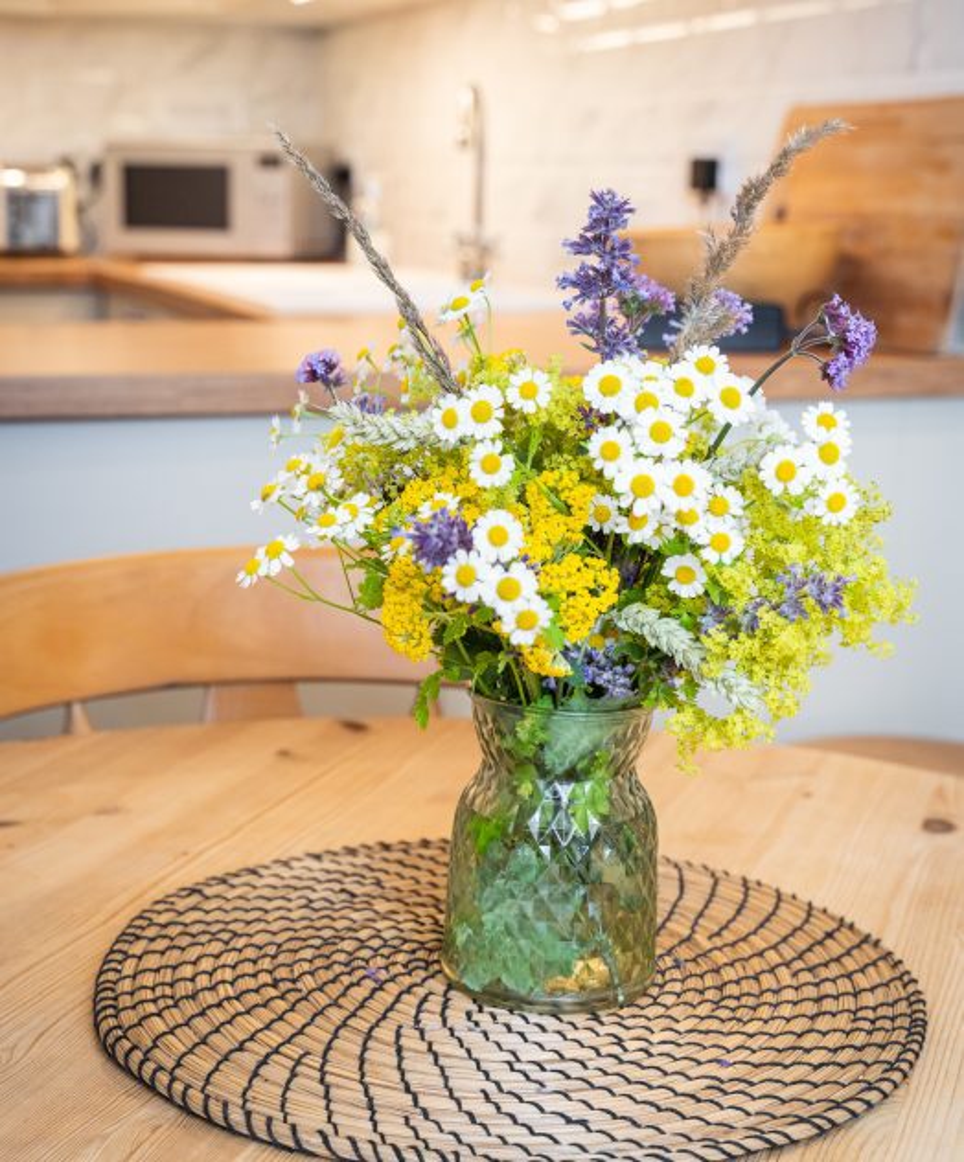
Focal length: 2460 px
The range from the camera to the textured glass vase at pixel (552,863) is 45 inches.
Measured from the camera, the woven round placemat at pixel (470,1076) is 44 inches away.
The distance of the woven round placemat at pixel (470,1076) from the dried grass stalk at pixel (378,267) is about 14 inches.
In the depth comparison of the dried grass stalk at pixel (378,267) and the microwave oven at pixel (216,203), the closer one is the dried grass stalk.
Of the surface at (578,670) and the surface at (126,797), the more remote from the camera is the surface at (126,797).
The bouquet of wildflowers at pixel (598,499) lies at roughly 43 inches from the camera.
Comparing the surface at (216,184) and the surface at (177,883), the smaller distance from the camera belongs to the surface at (177,883).
